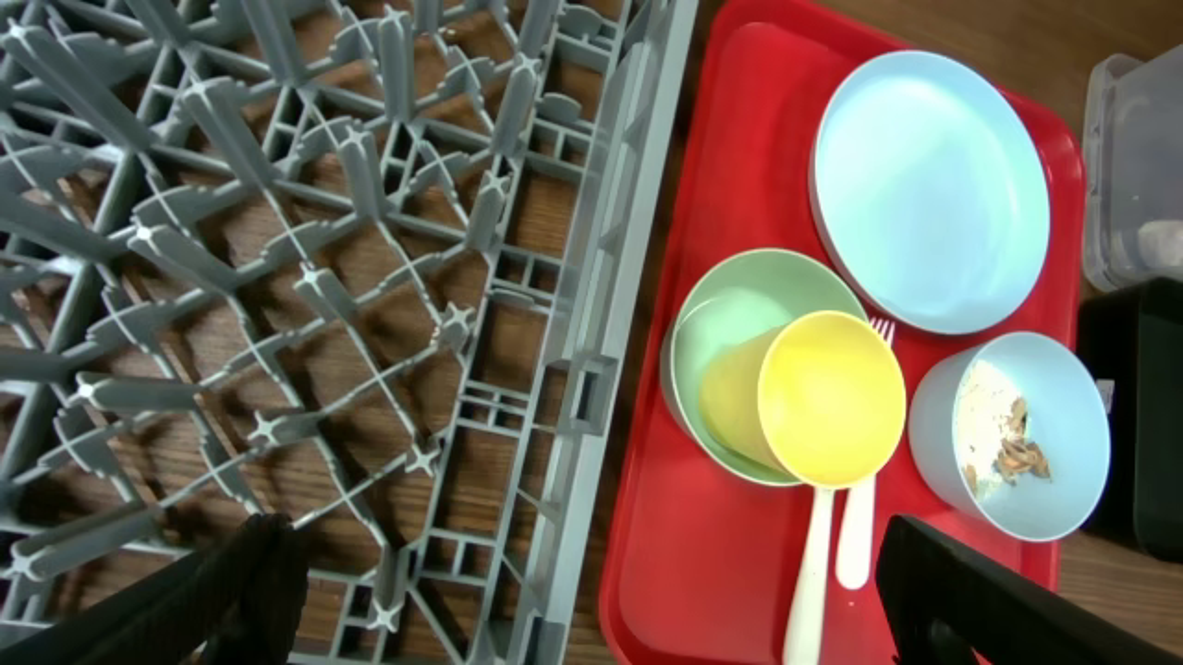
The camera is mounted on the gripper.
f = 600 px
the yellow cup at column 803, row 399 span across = 8.5 cm
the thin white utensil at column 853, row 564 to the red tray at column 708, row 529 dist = 9.1 cm
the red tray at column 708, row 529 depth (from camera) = 33.2 cm
